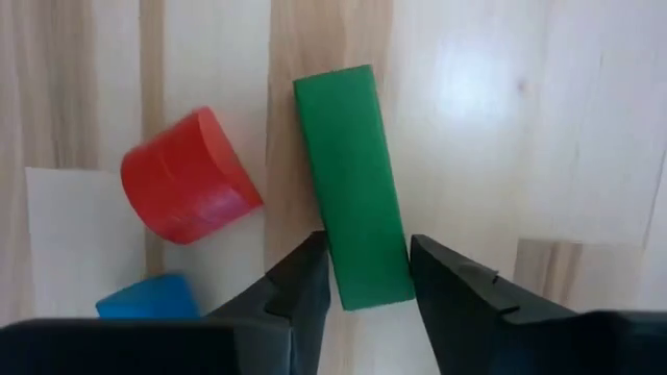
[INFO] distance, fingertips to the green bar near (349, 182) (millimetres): 23
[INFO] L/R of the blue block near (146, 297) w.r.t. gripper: left
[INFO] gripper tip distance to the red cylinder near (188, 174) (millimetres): 60
